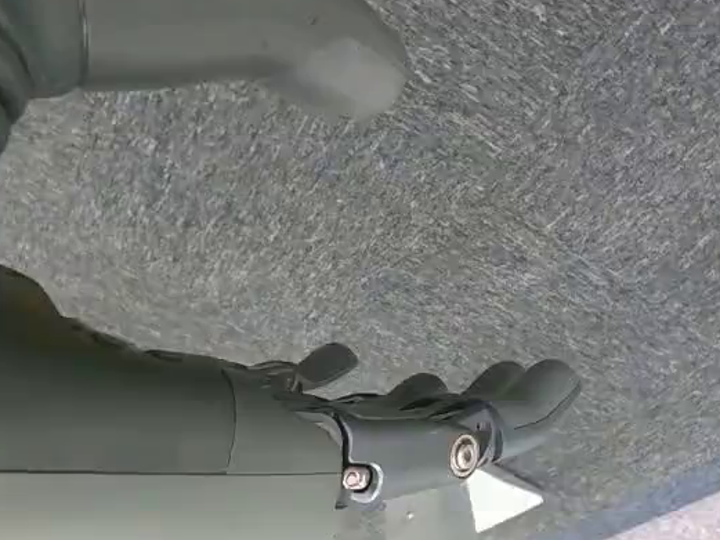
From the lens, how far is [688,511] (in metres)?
1.05

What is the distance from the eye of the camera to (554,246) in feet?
2.52

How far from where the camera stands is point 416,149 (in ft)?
2.39

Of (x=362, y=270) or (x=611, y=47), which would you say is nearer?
(x=611, y=47)

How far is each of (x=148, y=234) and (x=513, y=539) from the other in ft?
3.10

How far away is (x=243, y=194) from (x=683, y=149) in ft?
1.81

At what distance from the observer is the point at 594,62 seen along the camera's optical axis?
0.62 m

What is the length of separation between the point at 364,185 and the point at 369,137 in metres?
0.07

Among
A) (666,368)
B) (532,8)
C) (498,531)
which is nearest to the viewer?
(532,8)

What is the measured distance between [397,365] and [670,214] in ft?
1.54

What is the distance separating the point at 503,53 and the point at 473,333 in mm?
420

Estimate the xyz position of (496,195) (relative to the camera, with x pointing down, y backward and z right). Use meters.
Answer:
(-0.094, -0.741, 0.173)

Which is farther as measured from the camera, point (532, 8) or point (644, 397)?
point (644, 397)

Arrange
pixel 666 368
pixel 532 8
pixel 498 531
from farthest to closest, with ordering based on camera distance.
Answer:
pixel 498 531 → pixel 666 368 → pixel 532 8

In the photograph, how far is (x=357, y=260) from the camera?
0.85 meters

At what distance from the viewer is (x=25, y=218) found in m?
0.93

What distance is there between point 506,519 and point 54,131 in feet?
3.33

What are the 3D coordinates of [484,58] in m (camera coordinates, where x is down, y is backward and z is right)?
(-0.231, -0.642, 0.136)

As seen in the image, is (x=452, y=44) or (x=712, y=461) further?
(x=712, y=461)

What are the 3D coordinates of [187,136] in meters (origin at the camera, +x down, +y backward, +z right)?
(-0.170, -0.781, -0.217)

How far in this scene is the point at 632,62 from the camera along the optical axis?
61.1cm

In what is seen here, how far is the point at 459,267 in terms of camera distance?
0.82 metres

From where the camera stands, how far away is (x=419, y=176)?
74.8 centimetres
